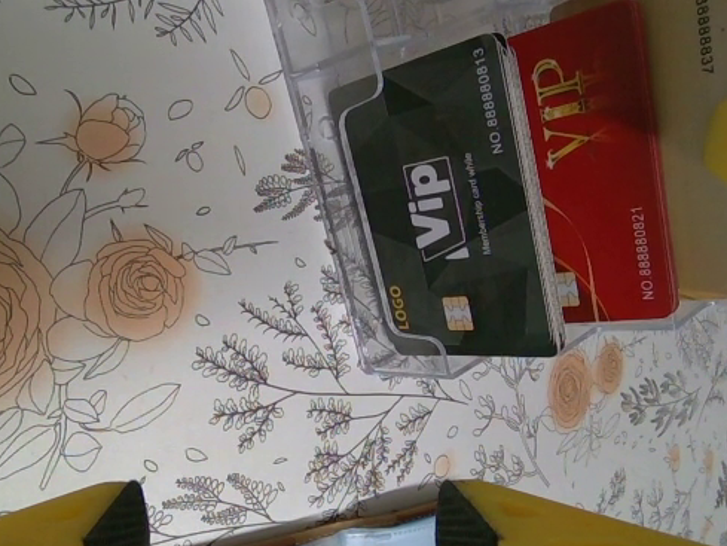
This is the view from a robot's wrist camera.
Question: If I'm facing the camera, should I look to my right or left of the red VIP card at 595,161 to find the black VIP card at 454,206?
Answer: right

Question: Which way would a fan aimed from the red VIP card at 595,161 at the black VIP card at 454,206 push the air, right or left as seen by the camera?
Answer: left

